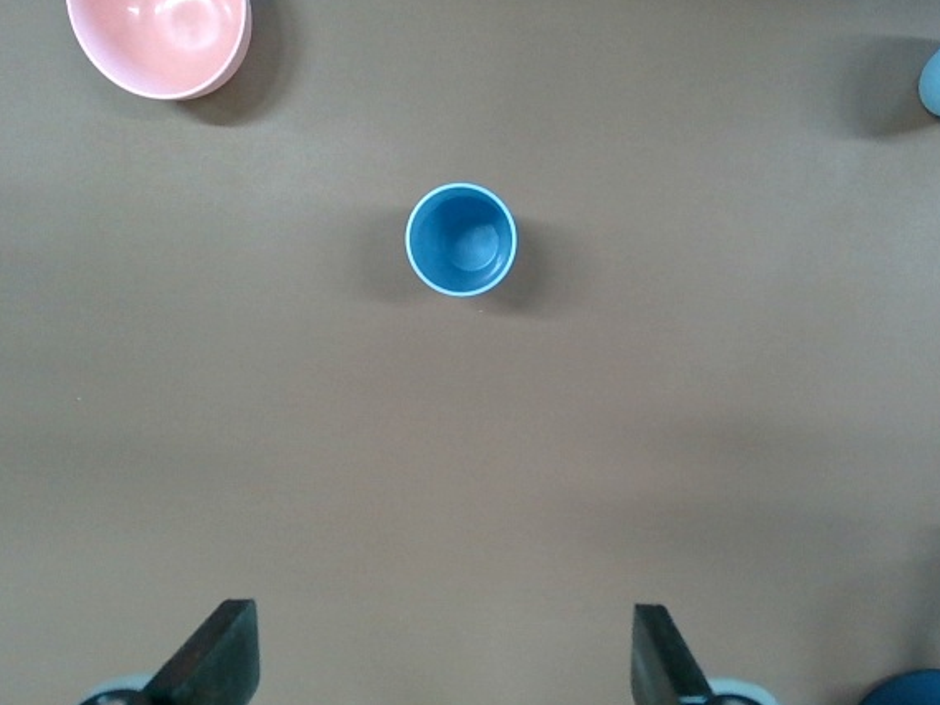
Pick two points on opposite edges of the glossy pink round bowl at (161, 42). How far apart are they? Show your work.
Physical size ≈ 12.8 cm
Edges: (80, 43), (248, 43)
Apparent size = 248 - 80 = 168 px
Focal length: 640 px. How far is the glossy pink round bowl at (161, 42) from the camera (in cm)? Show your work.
Depth = focal length * physical size / apparent size = 640 * 12.8 / 168 = 48.8 cm
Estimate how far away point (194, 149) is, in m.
0.545
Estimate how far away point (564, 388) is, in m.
0.577
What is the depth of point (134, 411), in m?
0.596
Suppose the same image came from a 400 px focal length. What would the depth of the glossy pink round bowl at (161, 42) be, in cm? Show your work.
Depth = focal length * physical size / apparent size = 400 * 12.8 / 168 = 30.5 cm
